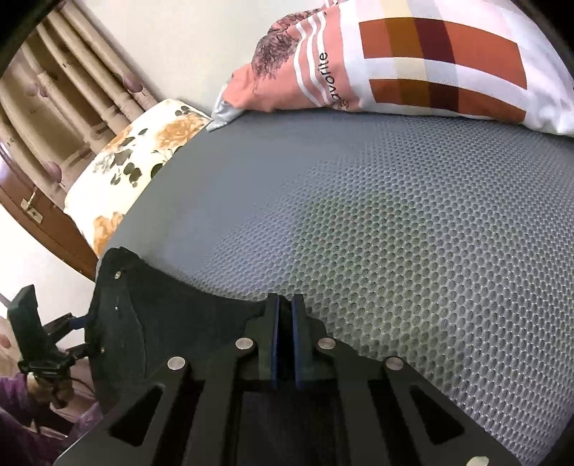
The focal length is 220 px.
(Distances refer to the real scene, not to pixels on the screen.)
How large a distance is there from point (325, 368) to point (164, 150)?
745 mm

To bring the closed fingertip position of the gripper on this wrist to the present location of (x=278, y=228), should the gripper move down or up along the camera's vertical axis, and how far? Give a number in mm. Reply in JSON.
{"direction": "up", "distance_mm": 48}

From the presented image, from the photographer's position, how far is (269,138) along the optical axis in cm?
29.9

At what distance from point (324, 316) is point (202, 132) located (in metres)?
0.65

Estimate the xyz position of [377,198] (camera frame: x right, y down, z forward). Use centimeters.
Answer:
(6.7, -3.3, 15.4)

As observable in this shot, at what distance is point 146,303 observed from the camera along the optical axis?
156mm

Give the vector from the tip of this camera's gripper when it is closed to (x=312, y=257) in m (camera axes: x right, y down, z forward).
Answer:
(0.016, -0.026, 0.022)

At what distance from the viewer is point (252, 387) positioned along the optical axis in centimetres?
6.0

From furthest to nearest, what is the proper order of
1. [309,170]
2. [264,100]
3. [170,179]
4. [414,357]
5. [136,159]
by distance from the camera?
[136,159] → [170,179] → [264,100] → [309,170] → [414,357]

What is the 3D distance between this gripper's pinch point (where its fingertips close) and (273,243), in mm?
62

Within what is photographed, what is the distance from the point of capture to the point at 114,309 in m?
0.17

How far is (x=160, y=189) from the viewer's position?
441 mm

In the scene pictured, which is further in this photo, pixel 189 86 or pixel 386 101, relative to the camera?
pixel 189 86

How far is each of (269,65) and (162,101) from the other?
27.40 inches

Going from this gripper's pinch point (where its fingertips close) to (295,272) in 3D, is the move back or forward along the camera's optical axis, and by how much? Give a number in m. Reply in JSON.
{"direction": "forward", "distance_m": 0.023}

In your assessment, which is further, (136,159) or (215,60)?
(136,159)

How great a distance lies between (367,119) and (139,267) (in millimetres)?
314

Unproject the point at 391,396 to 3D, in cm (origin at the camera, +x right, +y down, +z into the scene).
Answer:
(3.2, 4.7, 5.0)

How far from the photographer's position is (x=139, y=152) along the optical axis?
57.4 centimetres

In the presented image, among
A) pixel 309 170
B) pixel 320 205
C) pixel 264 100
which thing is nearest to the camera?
pixel 320 205

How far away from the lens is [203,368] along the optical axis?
63mm

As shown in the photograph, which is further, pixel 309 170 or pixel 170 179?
pixel 170 179

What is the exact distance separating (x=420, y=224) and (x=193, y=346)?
167mm

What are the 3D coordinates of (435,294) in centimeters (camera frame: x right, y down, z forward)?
(8.2, 2.9, 9.9)

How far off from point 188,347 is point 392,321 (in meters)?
0.12

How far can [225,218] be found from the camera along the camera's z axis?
0.761 ft

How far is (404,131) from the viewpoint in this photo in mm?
177
